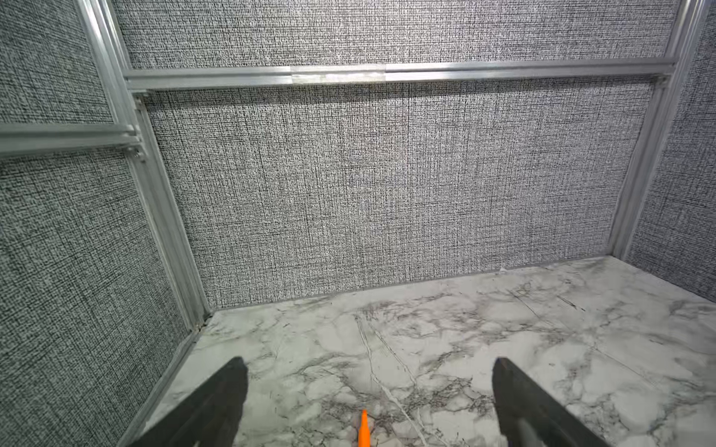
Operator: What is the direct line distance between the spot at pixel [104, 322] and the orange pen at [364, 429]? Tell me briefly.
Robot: Around 44.6 cm, point to point.
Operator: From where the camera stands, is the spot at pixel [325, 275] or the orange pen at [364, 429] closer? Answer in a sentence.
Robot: The orange pen at [364, 429] is the nearer one.
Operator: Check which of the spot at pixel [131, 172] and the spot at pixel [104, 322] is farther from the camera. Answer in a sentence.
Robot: The spot at pixel [131, 172] lies farther out.
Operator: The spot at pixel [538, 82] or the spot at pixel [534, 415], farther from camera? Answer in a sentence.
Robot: The spot at pixel [538, 82] is more distant.
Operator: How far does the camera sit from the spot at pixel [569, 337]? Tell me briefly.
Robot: Maybe 47.8 cm.
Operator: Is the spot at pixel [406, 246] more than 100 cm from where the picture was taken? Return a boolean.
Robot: False
